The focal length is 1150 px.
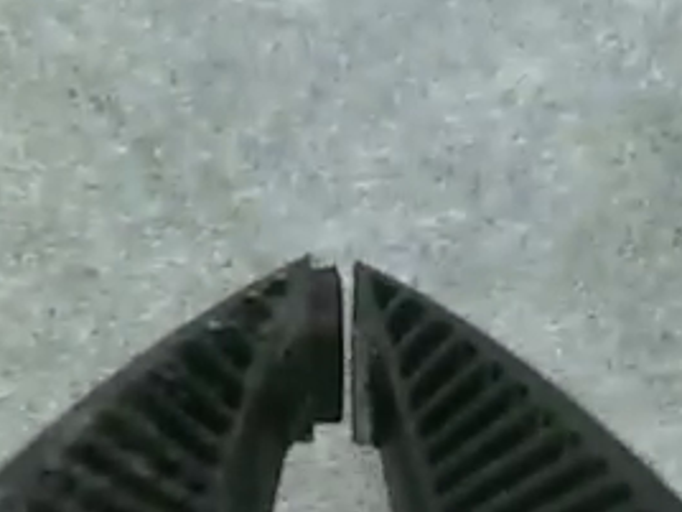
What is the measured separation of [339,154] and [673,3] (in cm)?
5.8

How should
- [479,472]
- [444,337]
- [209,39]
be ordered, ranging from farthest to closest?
[209,39], [444,337], [479,472]

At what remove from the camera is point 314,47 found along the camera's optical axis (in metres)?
0.179

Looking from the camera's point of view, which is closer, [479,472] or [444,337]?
[479,472]

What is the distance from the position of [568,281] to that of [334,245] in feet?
0.126

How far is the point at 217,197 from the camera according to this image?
7.32 inches

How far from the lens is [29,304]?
19.2 cm

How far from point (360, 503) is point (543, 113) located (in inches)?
2.84

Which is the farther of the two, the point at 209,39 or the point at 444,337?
the point at 209,39

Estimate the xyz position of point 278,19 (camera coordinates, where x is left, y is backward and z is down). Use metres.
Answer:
(0.010, -0.178, -0.037)

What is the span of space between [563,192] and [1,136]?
8.9cm

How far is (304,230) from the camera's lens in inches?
7.35

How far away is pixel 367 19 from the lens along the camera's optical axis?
0.582 ft

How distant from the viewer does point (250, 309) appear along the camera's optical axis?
0.128 metres

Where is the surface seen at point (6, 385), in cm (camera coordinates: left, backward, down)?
(5.4, -19.6, 2.1)

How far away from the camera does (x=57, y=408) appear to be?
0.197 m

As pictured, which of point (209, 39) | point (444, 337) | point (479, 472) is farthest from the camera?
point (209, 39)

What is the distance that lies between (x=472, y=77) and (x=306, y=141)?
2.8 centimetres

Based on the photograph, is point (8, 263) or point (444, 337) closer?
point (444, 337)

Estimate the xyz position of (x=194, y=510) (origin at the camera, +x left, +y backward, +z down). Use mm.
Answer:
(12, -99, 21)

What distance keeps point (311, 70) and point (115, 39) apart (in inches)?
1.21

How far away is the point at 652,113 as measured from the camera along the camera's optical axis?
18.0cm

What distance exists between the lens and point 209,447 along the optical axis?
10.7 centimetres
